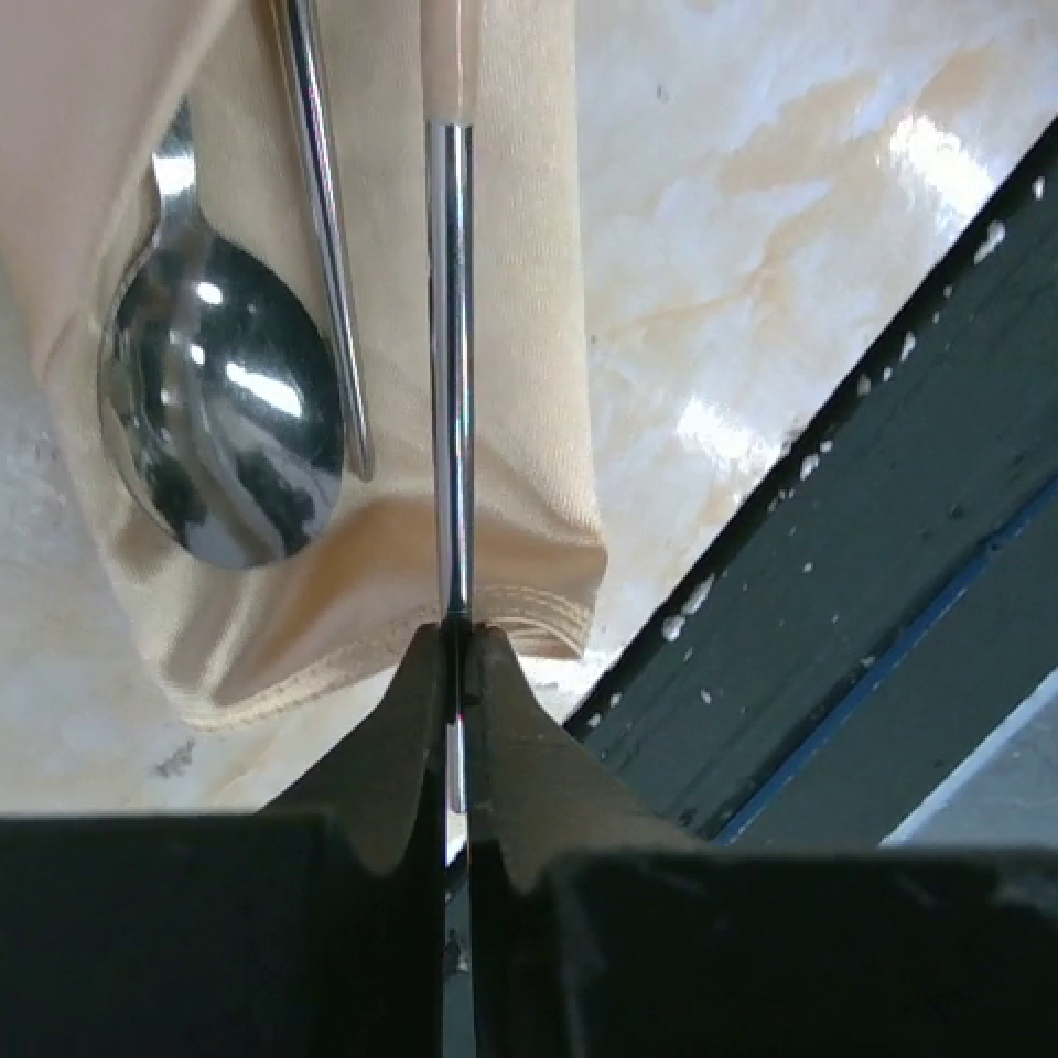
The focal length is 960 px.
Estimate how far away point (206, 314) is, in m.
0.140
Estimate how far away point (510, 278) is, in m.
0.154
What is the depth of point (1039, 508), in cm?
22.0
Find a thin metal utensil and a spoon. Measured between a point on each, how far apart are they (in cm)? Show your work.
Thin metal utensil: at (353, 413), depth ≈ 16.2 cm
Spoon: at (217, 373), depth ≈ 14.2 cm
Gap in the image plane ≈ 1.9 cm
Depth gap = 16.2 - 14.2 = 2.0 cm
Total distance = √(gap in the image plane² + depth gap²) = √(1.9² + 2.0²) = 2.8 cm
